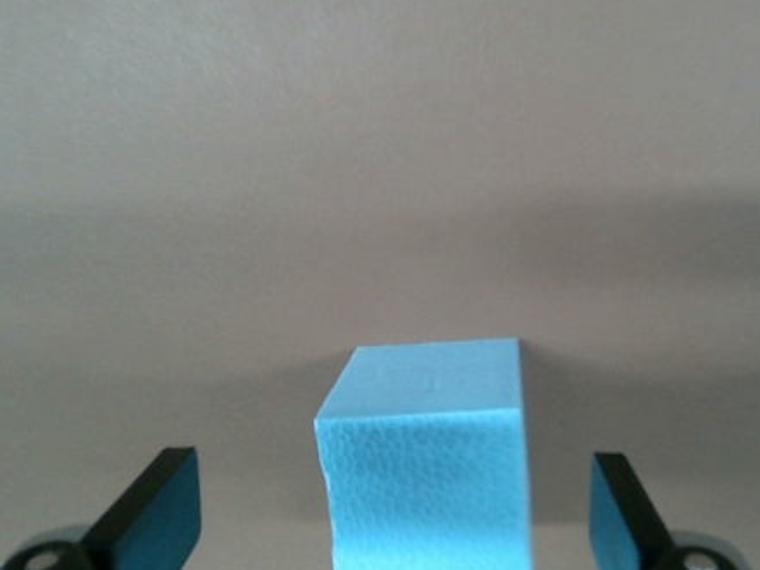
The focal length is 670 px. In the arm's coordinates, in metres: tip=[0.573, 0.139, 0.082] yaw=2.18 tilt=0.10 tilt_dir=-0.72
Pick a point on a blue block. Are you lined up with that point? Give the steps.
Blue block: at (419, 427)
Where the gripper would land: (413, 429)
Error right in the picture ≈ 0.002 m
Error up in the picture ≈ 0.001 m
Picture right, in the arm's axes = (cos(yaw), sin(yaw)) = (cos(2.18), sin(2.18)) = (-0.572, 0.820)
Picture up, in the arm's axes = (-sin(yaw), cos(yaw)) = (-0.820, -0.572)
Move = error right · picture right + error up · picture up = 0.002 · (-0.572, 0.820) + 0.001 · (-0.820, -0.572) = (-0.002, 0.001) m
Target = tip + move = (0.573, 0.139) + (-0.002, 0.001) = (0.571, 0.140) m
Distance to move = √((-0.002)² + 0.001²) = 0.002 m
Lined up (within 0.02 m)? 0.002 < 0.02, so yes
